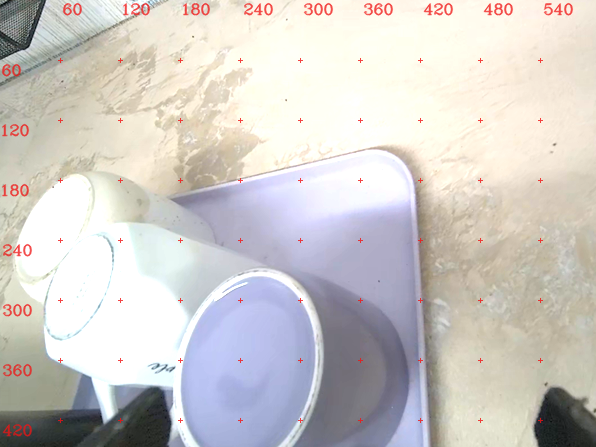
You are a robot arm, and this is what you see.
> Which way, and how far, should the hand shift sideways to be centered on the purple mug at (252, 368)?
0.039 meters to the left
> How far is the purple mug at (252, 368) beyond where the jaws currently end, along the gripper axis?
0.046 meters
